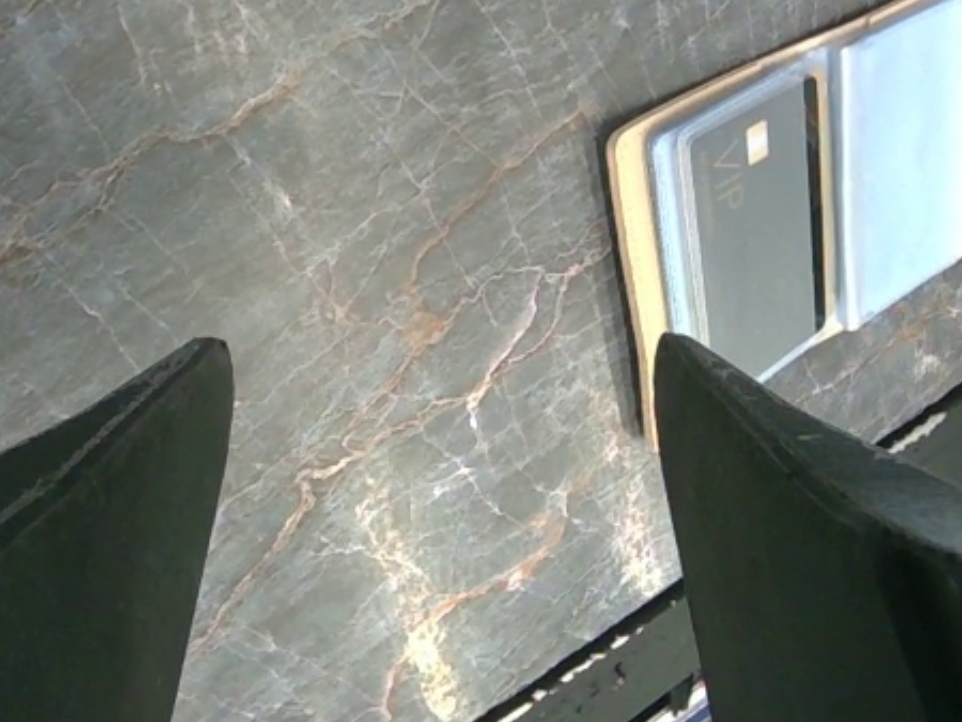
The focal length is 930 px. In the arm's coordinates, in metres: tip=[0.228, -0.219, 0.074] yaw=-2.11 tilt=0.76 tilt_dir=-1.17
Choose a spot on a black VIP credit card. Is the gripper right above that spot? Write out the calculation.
Black VIP credit card: pixel (753, 157)
Going straight down, the gripper lands at: (293, 250)
Gap right in the picture: about 0.130 m
Gap up in the picture: about 0.009 m
Picture right, in the arm's axes = (cos(yaw), sin(yaw)) = (cos(-2.11), sin(-2.11)) = (-0.513, -0.858)
Picture up, in the arm's axes = (-sin(yaw), cos(yaw)) = (0.858, -0.513)
Move = gap right * picture right + gap up * picture up = 0.130 * (-0.513, -0.858) + 0.009 * (0.858, -0.513) = (-0.059, -0.116) m
Target = tip + move = (0.228, -0.219) + (-0.059, -0.116) = (0.169, -0.335) m
Length of the move = sqrt((-0.059)^2 + (-0.116)^2) = 0.130 m
Lined up (within 0.02 m)? 0.130 >= 0.02, so no
